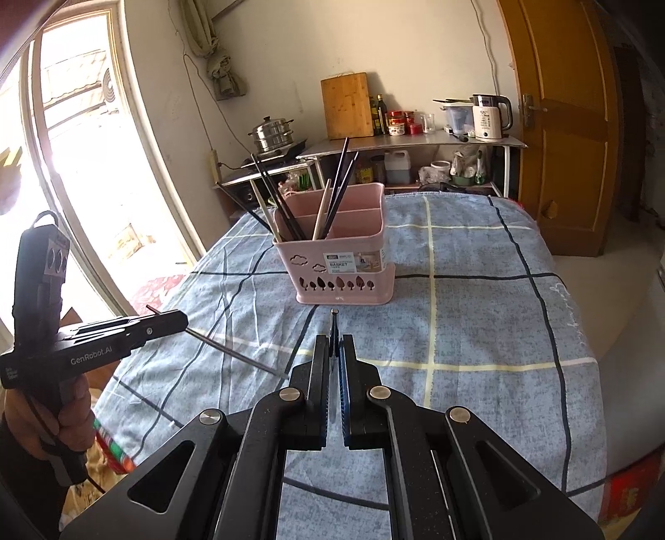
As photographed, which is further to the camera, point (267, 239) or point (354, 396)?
point (267, 239)

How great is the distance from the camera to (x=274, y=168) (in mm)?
1331

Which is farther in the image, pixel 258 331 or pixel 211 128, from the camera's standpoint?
pixel 211 128

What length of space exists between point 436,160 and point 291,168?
0.927 meters

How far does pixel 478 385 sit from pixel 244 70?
2.128 metres

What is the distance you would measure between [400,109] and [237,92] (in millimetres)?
1171

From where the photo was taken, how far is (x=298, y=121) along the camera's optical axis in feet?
5.091

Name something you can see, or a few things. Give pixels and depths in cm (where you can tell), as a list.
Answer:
- thin metal chopstick (333, 324)
- pink utensil basket (341, 266): 33.2 cm

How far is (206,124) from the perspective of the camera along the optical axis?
1335 millimetres

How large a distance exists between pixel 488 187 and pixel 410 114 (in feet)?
2.168

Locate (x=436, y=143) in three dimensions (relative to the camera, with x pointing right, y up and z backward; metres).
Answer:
(0.505, 0.649, -1.027)

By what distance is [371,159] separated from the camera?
1493 millimetres

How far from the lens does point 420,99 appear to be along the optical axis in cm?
122.4

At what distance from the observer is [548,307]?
25.3 centimetres

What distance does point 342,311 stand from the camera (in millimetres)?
358

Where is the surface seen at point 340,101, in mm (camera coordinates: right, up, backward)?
(58, 1132, -1343)

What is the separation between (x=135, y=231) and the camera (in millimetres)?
3234

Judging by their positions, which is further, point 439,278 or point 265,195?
point 265,195
